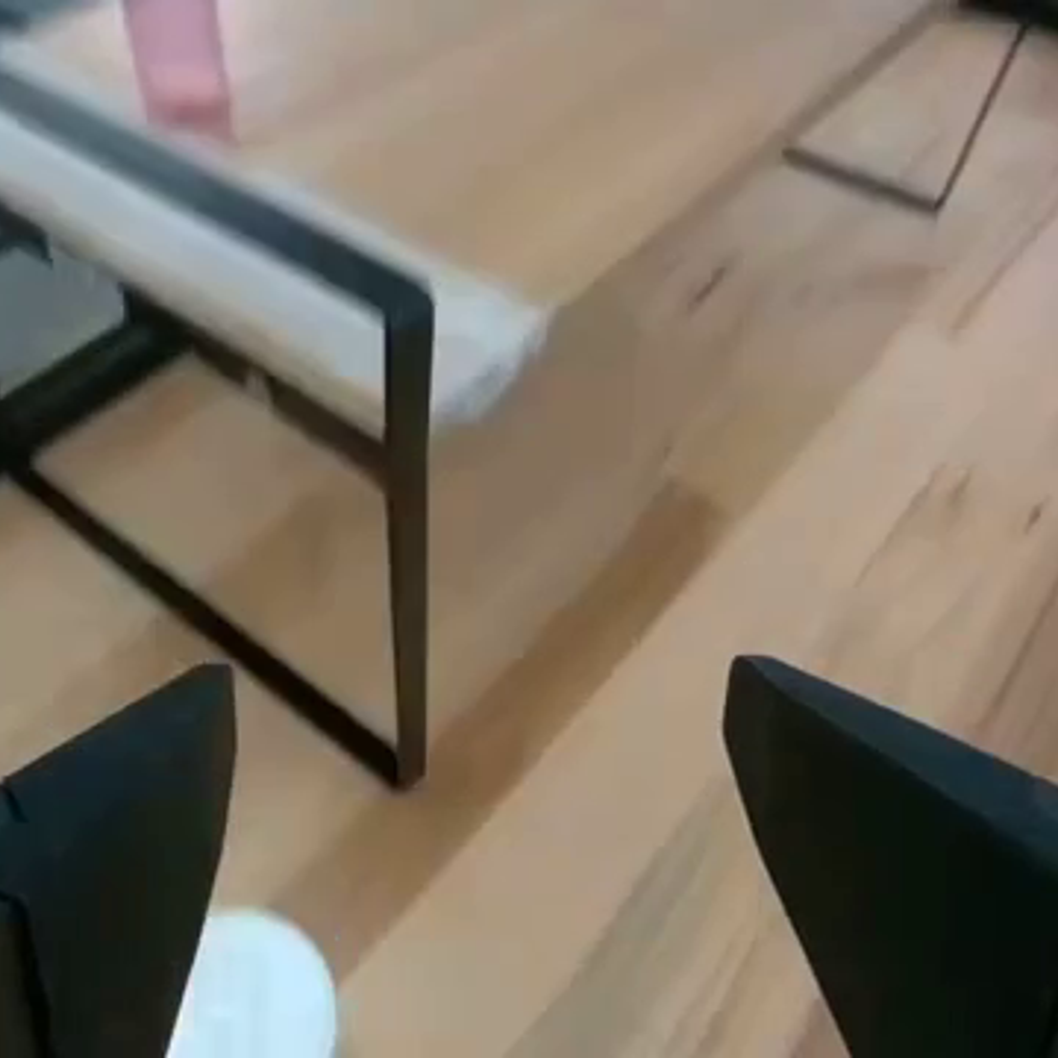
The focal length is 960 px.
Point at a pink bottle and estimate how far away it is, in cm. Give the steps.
Location: (201, 101)
Edge pixels: (136, 69), (224, 69)
Span in the image = 224 - 136 = 88 px
Real span ~ 2.2 cm
Depth = focal length * real span / span in the image = 960 * 2.2 / 88 = 24.0 cm
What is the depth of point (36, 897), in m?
0.060
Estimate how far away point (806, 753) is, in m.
0.088
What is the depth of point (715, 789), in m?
0.287
